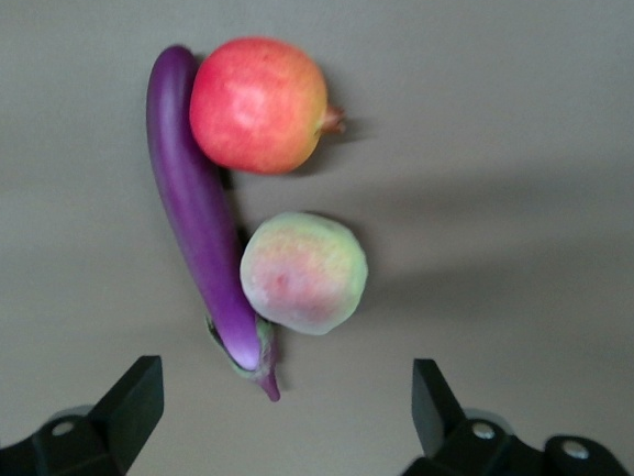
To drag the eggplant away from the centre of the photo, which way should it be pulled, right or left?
left
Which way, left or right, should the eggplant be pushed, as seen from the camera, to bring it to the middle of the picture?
right
